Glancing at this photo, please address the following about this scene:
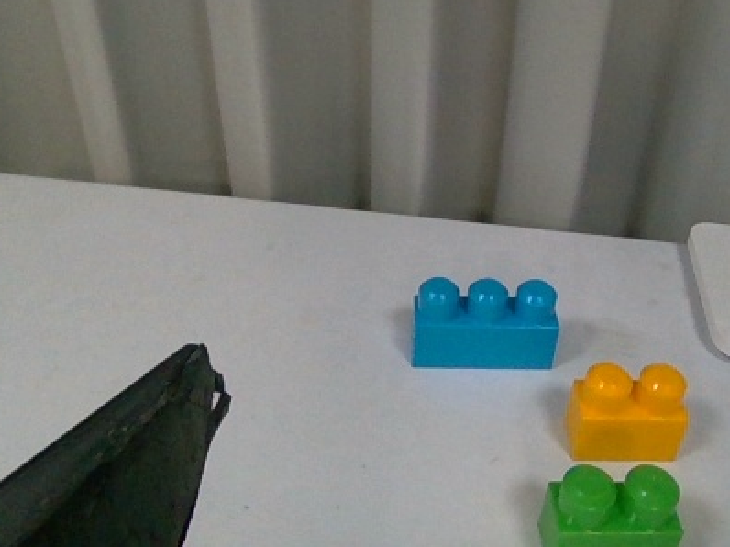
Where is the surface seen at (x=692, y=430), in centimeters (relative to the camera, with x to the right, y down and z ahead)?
(21.1, 10.2, 45.8)

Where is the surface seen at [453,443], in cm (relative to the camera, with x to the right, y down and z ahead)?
(5.6, 10.4, 45.4)

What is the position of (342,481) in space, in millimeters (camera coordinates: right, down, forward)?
(-12, 120, 432)

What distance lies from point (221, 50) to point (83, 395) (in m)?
0.33

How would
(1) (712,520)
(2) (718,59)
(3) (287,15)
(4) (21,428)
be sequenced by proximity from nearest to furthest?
1. (1) (712,520)
2. (4) (21,428)
3. (2) (718,59)
4. (3) (287,15)

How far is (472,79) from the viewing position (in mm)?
669

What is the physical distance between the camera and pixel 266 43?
639 millimetres

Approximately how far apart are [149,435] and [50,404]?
44.4 centimetres

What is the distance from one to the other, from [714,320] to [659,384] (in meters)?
0.15

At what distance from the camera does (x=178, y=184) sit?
2.612 ft

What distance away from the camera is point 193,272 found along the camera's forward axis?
60.0cm

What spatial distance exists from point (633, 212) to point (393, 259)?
11.02 inches

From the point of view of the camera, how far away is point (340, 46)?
26.90 inches

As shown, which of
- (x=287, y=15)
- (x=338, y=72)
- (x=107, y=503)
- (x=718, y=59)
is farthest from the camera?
(x=338, y=72)

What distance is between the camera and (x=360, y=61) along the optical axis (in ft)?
2.23

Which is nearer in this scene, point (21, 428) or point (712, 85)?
point (21, 428)

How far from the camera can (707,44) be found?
23.03 inches

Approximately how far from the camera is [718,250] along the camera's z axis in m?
0.60

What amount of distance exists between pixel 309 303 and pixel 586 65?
30.6 cm

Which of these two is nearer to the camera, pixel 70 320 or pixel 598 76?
pixel 70 320

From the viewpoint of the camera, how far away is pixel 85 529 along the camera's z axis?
2.92 inches

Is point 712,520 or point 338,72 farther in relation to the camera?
point 338,72

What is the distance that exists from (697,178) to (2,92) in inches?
27.06
